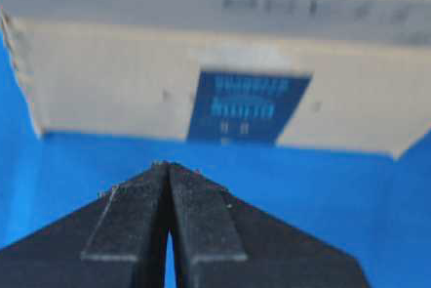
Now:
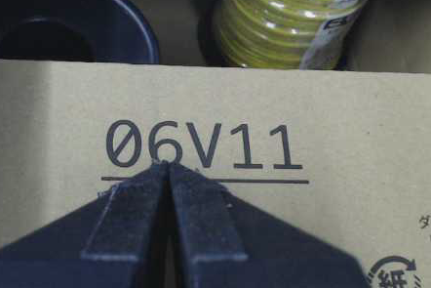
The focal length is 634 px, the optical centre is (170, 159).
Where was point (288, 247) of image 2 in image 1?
on the gripper
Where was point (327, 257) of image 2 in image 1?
on the gripper
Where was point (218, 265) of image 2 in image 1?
on the gripper
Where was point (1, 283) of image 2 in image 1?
on the gripper
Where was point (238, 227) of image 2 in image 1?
on the gripper
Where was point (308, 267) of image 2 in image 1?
on the gripper
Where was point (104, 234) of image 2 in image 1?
on the gripper
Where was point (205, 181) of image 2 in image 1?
on the gripper
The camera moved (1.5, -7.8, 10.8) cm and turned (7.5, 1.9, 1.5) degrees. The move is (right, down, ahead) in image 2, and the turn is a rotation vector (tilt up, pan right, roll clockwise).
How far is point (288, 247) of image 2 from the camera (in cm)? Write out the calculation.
In image 1: it moves with the camera, so can't triangulate
Depth ~ 9.9 cm
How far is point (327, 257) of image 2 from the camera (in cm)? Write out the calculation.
In image 1: it moves with the camera, so can't triangulate
Depth ~ 9.5 cm
